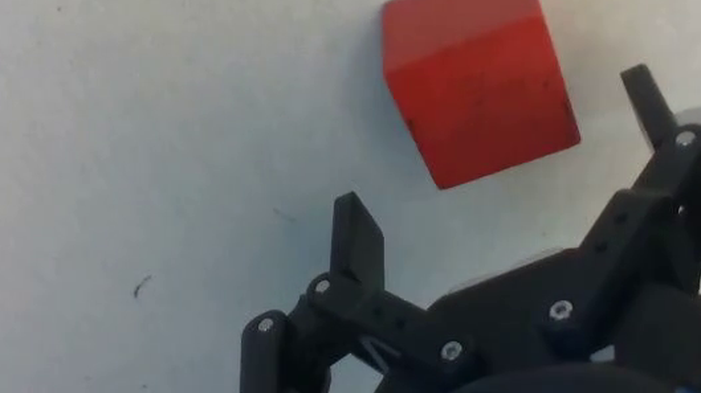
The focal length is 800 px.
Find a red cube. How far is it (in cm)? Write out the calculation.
Pixel: (476, 66)
Edges: (394, 98), (553, 45)
Apparent size = √((553 − 394)² + (98 − 45)²) = 168 px
Real size ≈ 5.0 cm
Depth = focal length × real size ÷ apparent size = 800 × 5.0 ÷ 168 = 23.8 cm
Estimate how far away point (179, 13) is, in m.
0.279
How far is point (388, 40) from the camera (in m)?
0.256
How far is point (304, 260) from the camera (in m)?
0.353
